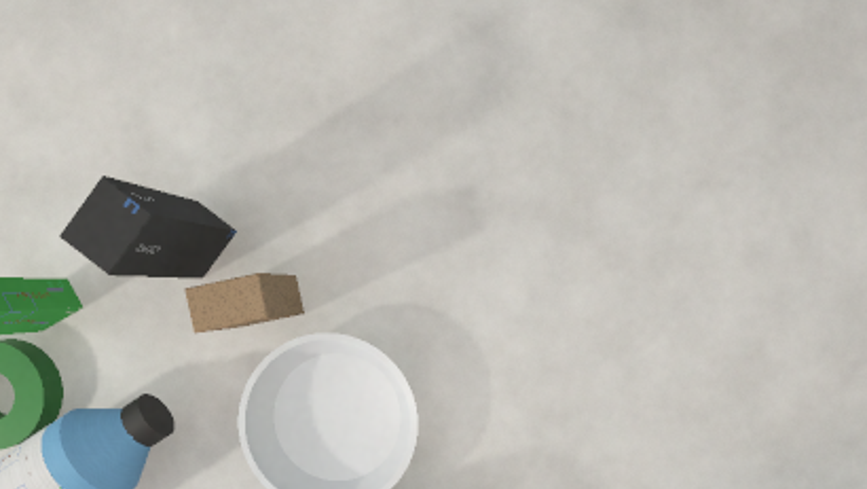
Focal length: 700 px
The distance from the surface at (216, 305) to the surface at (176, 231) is 0.046 m.
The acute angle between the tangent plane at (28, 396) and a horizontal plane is 0 degrees.
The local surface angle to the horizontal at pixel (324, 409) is 0 degrees.
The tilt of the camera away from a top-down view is 8 degrees.
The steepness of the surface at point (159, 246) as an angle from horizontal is 90 degrees.
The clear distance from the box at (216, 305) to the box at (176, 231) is 0.020 m.
